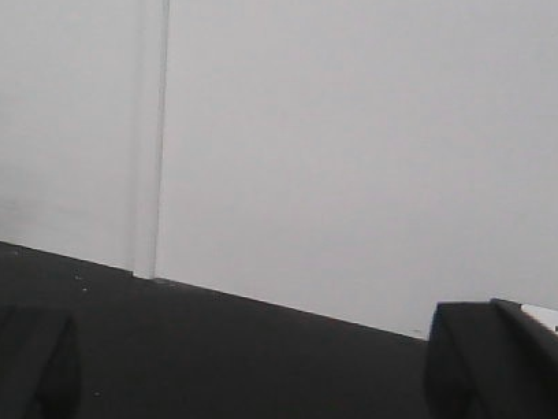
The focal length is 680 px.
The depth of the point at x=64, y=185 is ninety-two centimetres.
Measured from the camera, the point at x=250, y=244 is eighty-five centimetres away.
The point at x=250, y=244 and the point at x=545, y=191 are thirty-five centimetres apart.
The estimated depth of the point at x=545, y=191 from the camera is seventy-two centimetres.
